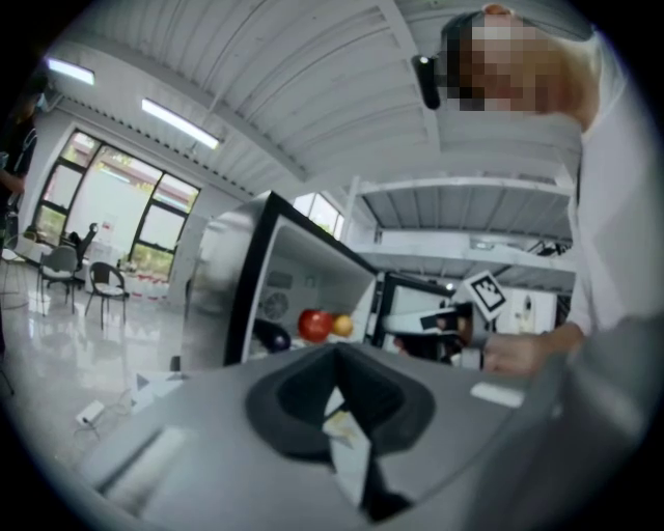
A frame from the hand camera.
| the spot at pixel (x=408, y=284) camera depth | 462 mm |
| camera proximity the spot at pixel (x=367, y=324) vs the spot at pixel (x=429, y=131) | the spot at pixel (x=367, y=324) |
| nearer to lens (the spot at pixel (x=277, y=333) / the spot at pixel (x=288, y=144)) | the spot at pixel (x=277, y=333) |
| depth to the spot at pixel (x=311, y=173) | 2322 mm |
| the spot at pixel (x=341, y=175) distance from viewpoint | 2064 mm |
